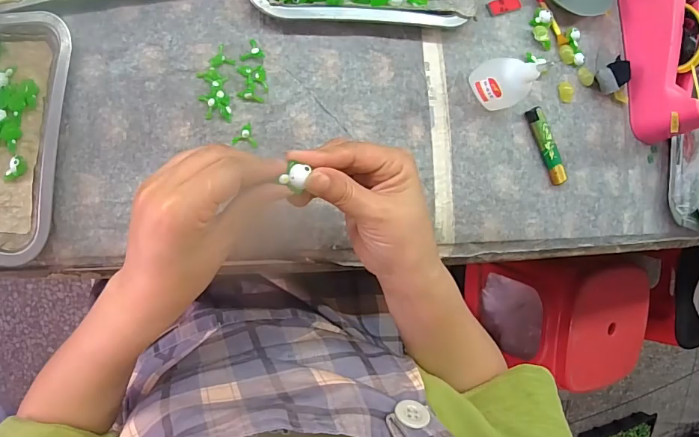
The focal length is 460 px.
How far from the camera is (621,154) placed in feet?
1.552

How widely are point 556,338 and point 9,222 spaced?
921 millimetres

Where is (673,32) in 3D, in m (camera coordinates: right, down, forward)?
(0.388, -0.217, 0.408)

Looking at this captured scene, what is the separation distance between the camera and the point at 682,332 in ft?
3.056

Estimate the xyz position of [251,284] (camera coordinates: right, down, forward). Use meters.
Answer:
(-0.107, 0.073, 0.496)

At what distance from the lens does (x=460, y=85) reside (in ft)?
1.352

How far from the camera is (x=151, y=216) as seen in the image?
223 mm

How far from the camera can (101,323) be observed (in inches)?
10.05

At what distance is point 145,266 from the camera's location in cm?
23.8

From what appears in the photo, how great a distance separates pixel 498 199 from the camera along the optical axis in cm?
42.9

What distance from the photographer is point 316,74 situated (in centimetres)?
37.5

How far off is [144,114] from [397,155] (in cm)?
20.1

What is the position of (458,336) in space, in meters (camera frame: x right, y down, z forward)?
(0.087, 0.091, 0.348)

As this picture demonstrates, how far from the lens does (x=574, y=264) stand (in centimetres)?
82.2

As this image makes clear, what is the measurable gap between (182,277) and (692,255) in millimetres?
1134

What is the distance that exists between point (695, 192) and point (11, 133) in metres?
0.751

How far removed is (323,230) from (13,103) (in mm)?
282
